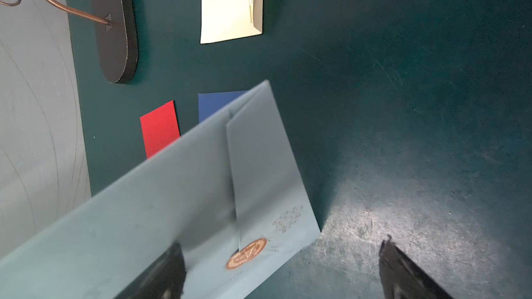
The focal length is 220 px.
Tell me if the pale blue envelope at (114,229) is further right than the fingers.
no
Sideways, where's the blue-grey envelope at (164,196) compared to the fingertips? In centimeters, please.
4.1 cm to the left
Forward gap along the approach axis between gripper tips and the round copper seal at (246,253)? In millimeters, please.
40 mm
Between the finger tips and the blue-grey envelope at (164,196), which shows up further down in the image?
the finger tips
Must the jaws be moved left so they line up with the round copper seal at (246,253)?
yes
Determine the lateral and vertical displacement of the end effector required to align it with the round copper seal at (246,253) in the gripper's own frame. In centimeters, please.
2.3 cm to the left, then 5.1 cm down
